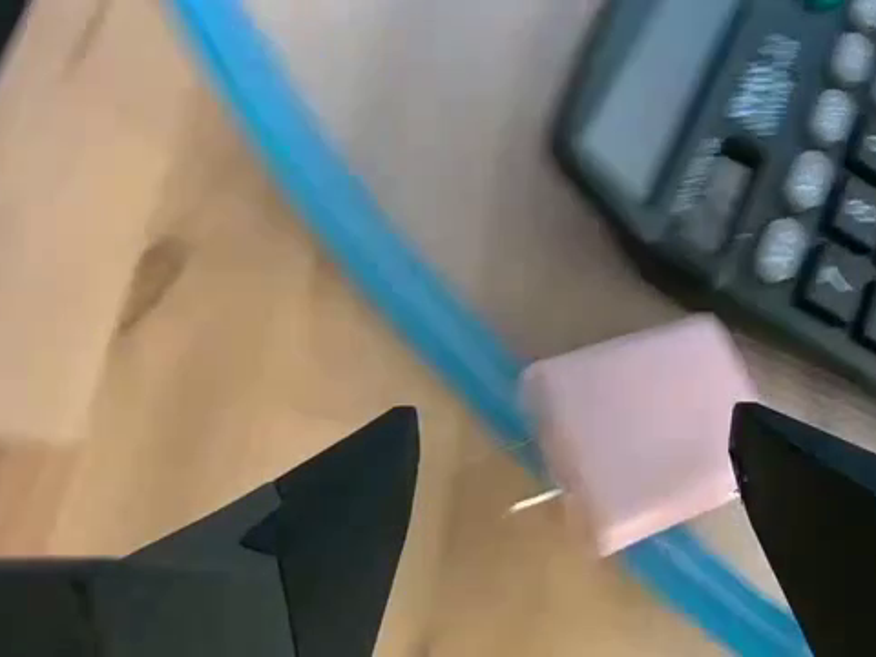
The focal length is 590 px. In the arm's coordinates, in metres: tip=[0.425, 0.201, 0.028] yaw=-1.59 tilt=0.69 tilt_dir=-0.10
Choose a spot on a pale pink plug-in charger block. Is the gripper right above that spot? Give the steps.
Pale pink plug-in charger block: pixel (643, 429)
Spot straight below the gripper: (568, 446)
Offset right in the picture ≈ 0.017 m
Offset up in the picture ≈ 0.003 m
Picture right, in the arm's axes = (cos(yaw), sin(yaw)) = (cos(-1.59), sin(-1.59)) = (-0.019, -1.000)
Picture up, in the arm's axes = (-sin(yaw), cos(yaw)) = (1.000, -0.019)
Move = offset right × picture right + offset up × picture up = 0.017 × (-0.019, -1.000) + 0.003 × (1.000, -0.019) = (0.003, -0.017) m
Goal = tip + move = (0.425, 0.201) + (0.003, -0.017) = (0.428, 0.184) m
Length of the move = √(0.003² + (-0.017)²) = 0.017 m
Lined up (within 0.02 m)? 0.017 < 0.02, so yes
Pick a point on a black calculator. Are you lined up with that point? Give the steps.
Black calculator: pixel (853, 203)
Spot straight below the gripper: (568, 446)
Offset right in the picture ≈ 0.078 m
Offset up in the picture ≈ 0.065 m
Picture right, in the arm's axes = (cos(yaw), sin(yaw)) = (cos(-1.59), sin(-1.59)) = (-0.019, -1.000)
Picture up, in the arm's axes = (-sin(yaw), cos(yaw)) = (1.000, -0.019)
Move = offset right × picture right + offset up × picture up = 0.078 × (-0.019, -1.000) + 0.065 × (1.000, -0.019) = (0.064, -0.079) m
Goal = tip + move = (0.425, 0.201) + (0.064, -0.079) = (0.489, 0.122) m
Length of the move = √(0.064² + (-0.079)²) = 0.102 m
Lined up (within 0.02 m)? 0.102 ≥ 0.02, so no
